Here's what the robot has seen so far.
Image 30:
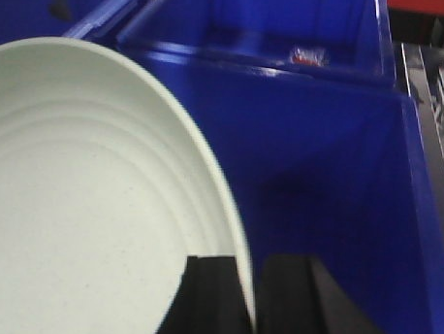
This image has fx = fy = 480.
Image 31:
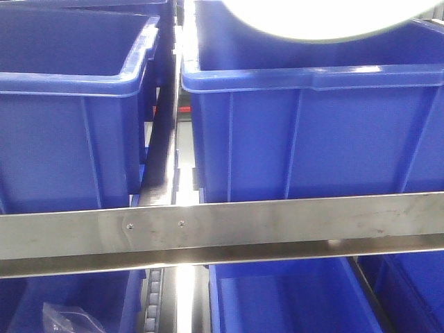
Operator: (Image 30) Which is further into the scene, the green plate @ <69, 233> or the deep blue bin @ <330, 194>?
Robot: deep blue bin
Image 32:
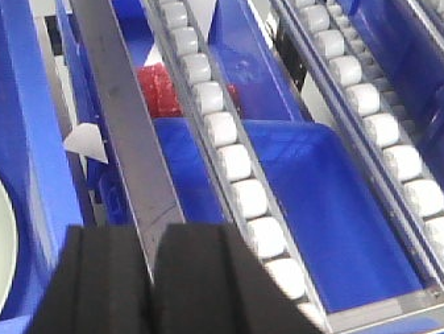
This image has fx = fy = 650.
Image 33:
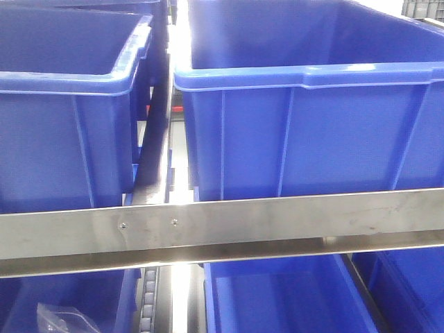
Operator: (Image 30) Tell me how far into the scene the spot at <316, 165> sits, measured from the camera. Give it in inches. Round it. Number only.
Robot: 24
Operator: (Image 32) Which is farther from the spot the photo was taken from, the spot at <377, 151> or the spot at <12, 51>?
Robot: spot at <377, 151>
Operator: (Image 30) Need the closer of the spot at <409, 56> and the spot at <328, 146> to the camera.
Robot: spot at <328, 146>
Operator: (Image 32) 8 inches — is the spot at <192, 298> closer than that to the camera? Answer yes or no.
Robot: Yes
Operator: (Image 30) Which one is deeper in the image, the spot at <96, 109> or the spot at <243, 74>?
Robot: spot at <243, 74>
